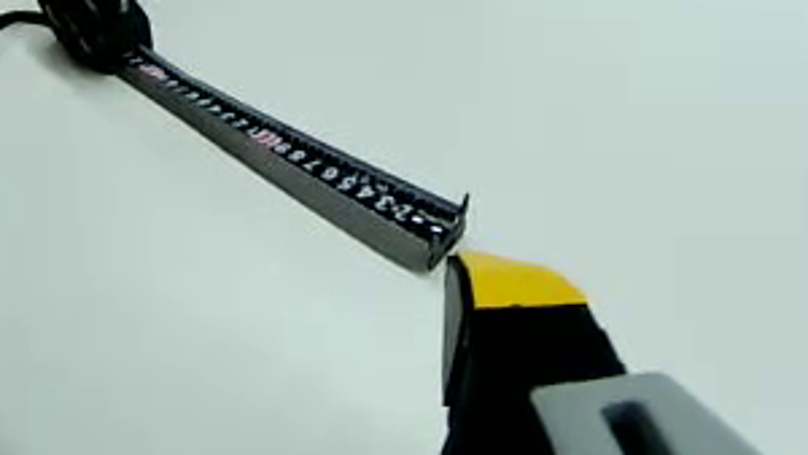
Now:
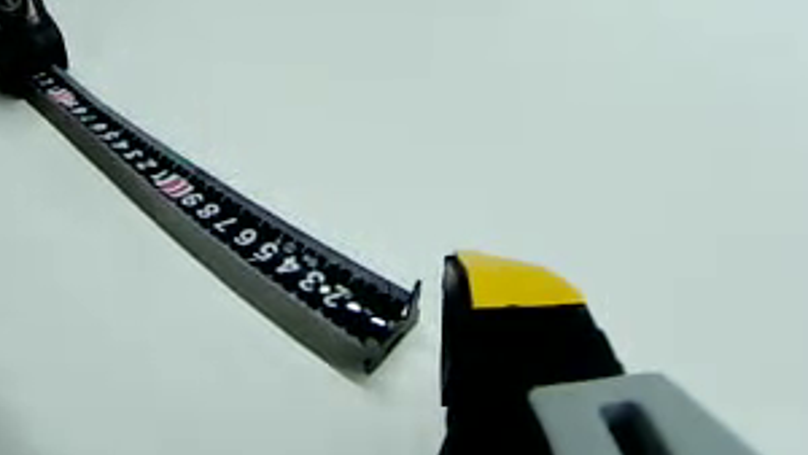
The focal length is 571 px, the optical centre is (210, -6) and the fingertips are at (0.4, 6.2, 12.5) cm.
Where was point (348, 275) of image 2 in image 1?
[415, 199]
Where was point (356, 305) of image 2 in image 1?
[420, 218]
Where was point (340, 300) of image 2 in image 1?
[408, 214]
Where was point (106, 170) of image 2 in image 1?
[204, 132]
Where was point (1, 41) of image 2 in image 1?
[97, 23]
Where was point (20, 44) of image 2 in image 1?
[114, 26]
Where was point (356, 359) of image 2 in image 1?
[423, 258]
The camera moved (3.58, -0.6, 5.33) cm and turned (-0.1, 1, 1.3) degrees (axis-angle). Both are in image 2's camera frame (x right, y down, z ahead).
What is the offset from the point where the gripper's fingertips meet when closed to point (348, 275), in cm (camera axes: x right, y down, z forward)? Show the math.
In image 1: (415, 199)
Lens distortion: too large to triangulate
Depth ≈ 15.2 cm
Right of the camera ≈ 4.1 cm
Down from the camera ≈ 8.4 cm
Offset = (right, down, depth) − fingertips = (4.1, 8.4, 15.2) − (0.4, 6.2, 12.5) = (3.7, 2.2, 2.7) cm
Between the fingers? no
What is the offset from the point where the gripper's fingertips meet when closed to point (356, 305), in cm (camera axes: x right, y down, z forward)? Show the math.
In image 1: (420, 218)
Lens distortion: too large to triangulate
Depth ≈ 14.1 cm
Right of the camera ≈ 4.2 cm
Down from the camera ≈ 8.8 cm
Offset = (right, down, depth) − fingertips = (4.2, 8.8, 14.1) − (0.4, 6.2, 12.5) = (3.8, 2.6, 1.6) cm
Between the fingers? no
